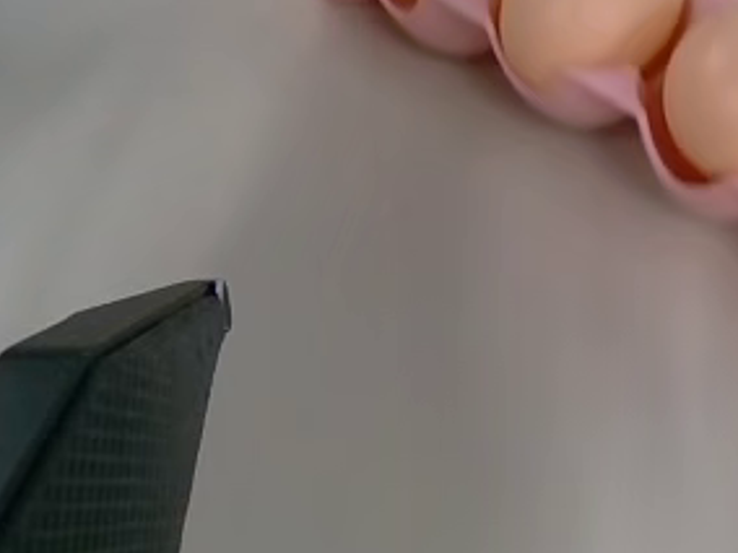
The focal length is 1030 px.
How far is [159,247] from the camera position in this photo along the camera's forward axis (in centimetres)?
24.1

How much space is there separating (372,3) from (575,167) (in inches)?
3.43

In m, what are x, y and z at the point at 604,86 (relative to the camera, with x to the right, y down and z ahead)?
(0.053, -0.043, 0.227)

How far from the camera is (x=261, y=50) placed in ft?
0.955

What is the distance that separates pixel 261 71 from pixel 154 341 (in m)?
0.207

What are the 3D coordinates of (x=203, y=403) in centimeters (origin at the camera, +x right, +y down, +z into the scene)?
(-1.5, 1.2, 10.2)

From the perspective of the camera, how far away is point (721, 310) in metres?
0.230

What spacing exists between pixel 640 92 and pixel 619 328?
5.4 cm

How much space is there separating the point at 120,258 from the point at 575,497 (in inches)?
4.45

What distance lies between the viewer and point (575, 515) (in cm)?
19.6

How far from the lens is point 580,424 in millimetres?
211

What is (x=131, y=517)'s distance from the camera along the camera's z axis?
0.269ft

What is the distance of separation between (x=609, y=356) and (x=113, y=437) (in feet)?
0.525

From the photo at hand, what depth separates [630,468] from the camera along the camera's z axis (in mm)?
203

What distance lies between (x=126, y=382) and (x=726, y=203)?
0.570ft

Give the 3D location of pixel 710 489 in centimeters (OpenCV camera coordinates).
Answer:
(6.8, 4.3, 19.9)

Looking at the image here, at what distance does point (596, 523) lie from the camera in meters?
0.195

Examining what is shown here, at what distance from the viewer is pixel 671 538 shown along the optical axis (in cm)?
19.2
